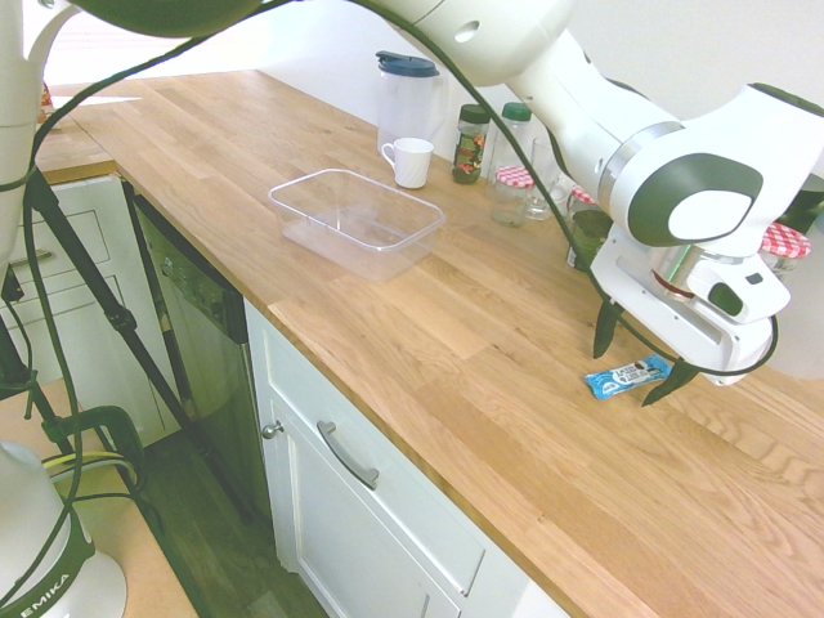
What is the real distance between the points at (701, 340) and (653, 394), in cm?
10.2
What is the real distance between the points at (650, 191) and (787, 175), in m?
0.12
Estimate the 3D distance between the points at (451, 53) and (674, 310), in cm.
37.6
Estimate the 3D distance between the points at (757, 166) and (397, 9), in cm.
30.2
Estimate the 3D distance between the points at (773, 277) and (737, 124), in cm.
16.7
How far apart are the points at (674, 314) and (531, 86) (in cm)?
28.0
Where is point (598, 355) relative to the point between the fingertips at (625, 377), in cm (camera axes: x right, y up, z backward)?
-2.7, 2.5, -1.8
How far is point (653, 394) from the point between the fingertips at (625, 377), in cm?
5.0
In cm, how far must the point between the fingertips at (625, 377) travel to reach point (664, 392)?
6.5
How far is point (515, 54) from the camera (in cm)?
27.6
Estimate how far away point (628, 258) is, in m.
0.56
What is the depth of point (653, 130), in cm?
39.9
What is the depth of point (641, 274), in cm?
54.9
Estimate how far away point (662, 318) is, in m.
0.54
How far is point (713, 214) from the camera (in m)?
0.39
